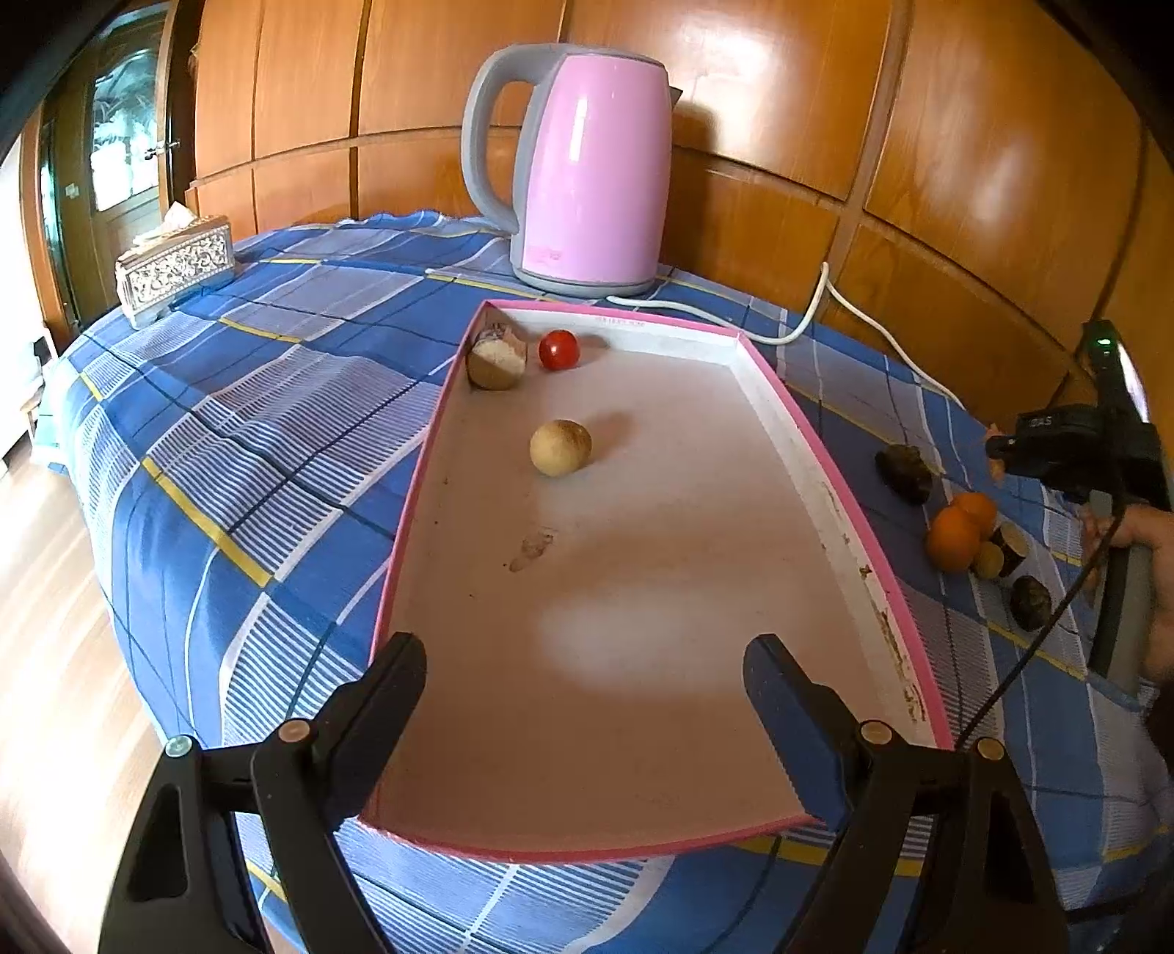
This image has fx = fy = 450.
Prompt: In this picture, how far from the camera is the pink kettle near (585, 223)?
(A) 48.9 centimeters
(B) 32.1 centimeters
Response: (B) 32.1 centimeters

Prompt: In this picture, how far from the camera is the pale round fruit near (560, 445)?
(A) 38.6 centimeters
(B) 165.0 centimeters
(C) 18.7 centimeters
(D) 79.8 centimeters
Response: (C) 18.7 centimeters

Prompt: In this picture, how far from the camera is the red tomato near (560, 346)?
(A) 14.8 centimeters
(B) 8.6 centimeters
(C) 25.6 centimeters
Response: (C) 25.6 centimeters

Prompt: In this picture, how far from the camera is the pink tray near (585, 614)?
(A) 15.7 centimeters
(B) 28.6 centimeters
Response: (A) 15.7 centimeters

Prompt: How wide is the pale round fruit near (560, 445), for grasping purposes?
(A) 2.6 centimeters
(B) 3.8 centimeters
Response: (A) 2.6 centimeters

